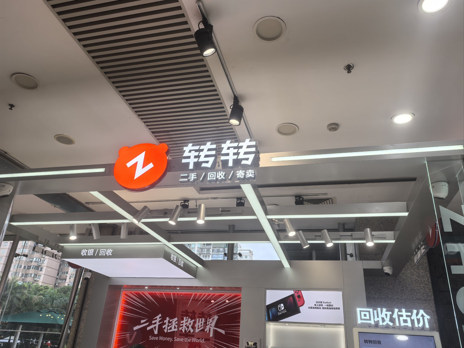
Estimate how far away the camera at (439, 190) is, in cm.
233.3
